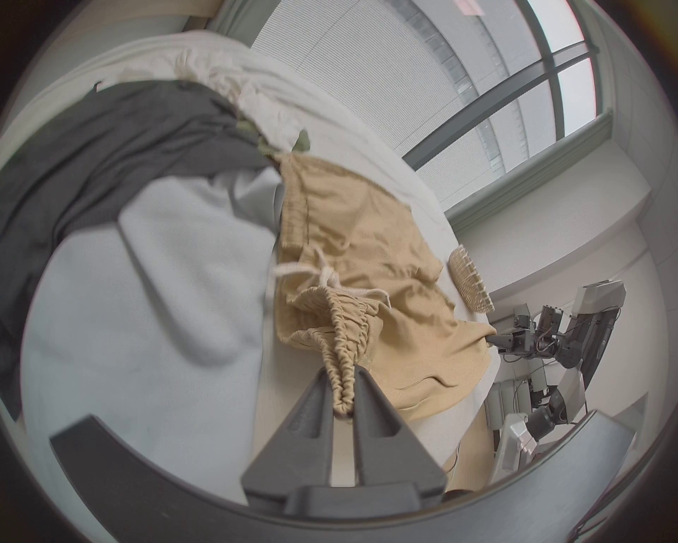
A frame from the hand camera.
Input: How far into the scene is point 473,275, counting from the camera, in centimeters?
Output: 48.0 cm or so.
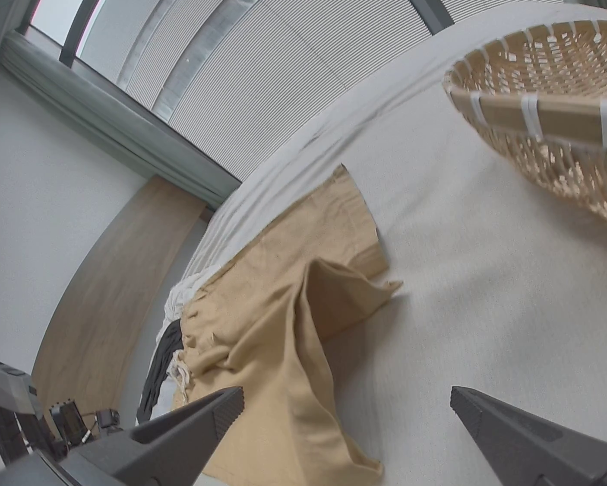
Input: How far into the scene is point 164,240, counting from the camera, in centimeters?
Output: 115.0 cm or so.
